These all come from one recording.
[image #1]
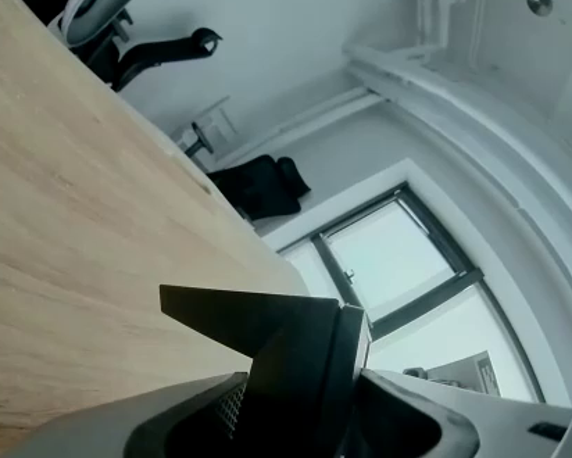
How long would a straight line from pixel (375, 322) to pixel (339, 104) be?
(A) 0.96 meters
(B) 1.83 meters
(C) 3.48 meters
B
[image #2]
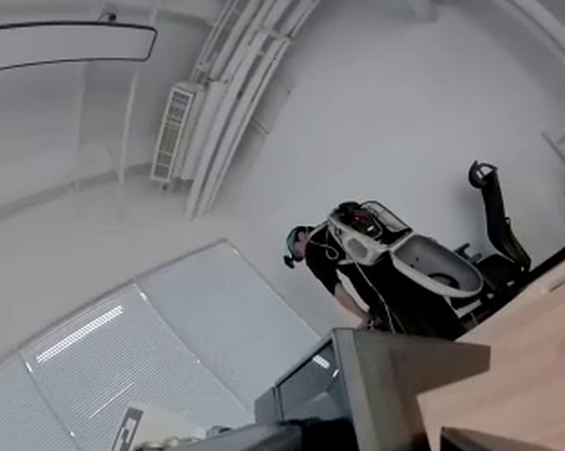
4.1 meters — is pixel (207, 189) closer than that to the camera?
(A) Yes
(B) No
A
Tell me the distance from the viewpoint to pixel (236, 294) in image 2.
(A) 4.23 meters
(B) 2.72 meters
B
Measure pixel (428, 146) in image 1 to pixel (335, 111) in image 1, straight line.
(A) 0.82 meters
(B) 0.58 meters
A
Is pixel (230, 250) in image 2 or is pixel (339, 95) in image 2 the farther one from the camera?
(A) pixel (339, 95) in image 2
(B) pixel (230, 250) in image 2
B
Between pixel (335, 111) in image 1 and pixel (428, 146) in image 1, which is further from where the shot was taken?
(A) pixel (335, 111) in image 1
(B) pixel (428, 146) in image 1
A
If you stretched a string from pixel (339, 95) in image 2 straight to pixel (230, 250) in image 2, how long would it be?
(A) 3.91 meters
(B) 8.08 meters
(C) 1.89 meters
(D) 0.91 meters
C
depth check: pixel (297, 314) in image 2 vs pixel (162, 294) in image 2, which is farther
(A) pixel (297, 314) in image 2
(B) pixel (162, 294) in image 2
A
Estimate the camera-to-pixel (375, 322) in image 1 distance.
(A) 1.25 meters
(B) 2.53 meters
A
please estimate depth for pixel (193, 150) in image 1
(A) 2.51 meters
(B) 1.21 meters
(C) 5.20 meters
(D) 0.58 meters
B
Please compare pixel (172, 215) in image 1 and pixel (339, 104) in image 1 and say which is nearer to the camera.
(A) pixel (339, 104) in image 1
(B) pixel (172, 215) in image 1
B
